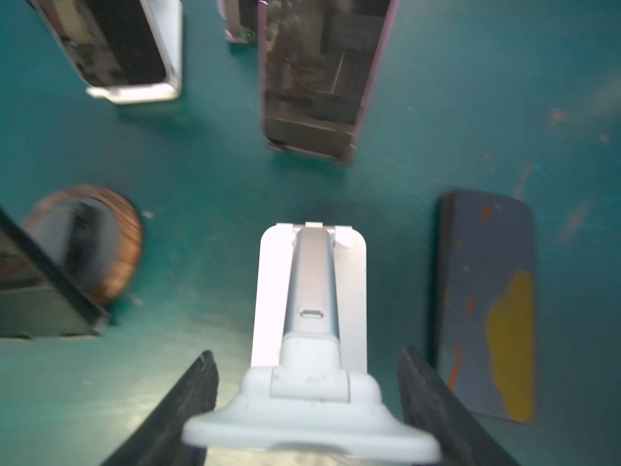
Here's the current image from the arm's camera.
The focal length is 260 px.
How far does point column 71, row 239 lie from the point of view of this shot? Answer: From where the picture was taken, point column 71, row 239 is about 182 millimeters away.
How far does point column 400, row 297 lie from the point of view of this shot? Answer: From where the picture was taken, point column 400, row 297 is about 206 millimeters away.
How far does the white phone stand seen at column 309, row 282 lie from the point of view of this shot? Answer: From where the picture was taken, the white phone stand seen at column 309, row 282 is about 120 millimeters away.
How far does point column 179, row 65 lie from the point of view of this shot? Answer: From where the picture was taken, point column 179, row 65 is about 228 millimeters away.
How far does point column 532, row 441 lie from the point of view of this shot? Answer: From where the picture was taken, point column 532, row 441 is about 193 millimeters away.
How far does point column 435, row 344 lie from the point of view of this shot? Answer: From where the picture was taken, point column 435, row 344 is about 198 millimeters away.
